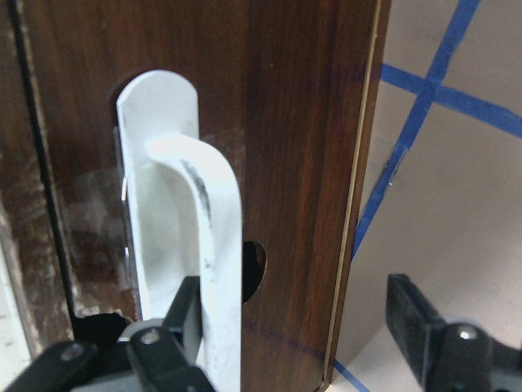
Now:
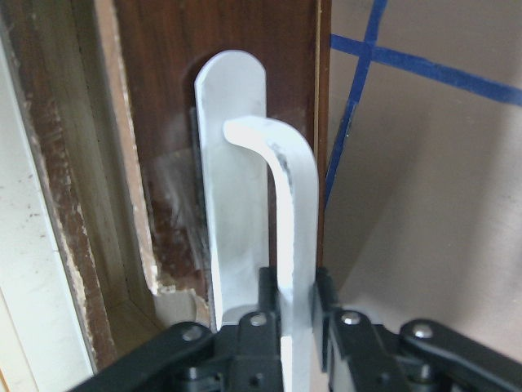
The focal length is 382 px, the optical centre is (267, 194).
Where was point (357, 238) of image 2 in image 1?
hidden
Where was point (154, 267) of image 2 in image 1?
moved
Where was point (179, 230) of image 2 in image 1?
moved
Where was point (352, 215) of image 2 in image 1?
[386, 272]
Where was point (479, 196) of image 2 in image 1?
out of view
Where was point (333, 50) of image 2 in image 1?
[383, 82]
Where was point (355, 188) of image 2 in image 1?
[393, 243]
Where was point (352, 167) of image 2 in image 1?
[393, 219]
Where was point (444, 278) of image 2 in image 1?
hidden
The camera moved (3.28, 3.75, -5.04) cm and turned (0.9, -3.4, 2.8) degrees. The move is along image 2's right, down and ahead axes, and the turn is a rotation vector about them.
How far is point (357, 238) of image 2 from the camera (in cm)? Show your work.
Match in image 1: hidden, so can't triangulate
Depth by eye ~ 31.6 cm
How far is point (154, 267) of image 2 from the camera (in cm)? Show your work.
Match in image 1: it moved, so can't triangulate
Depth by eye ~ 13.2 cm
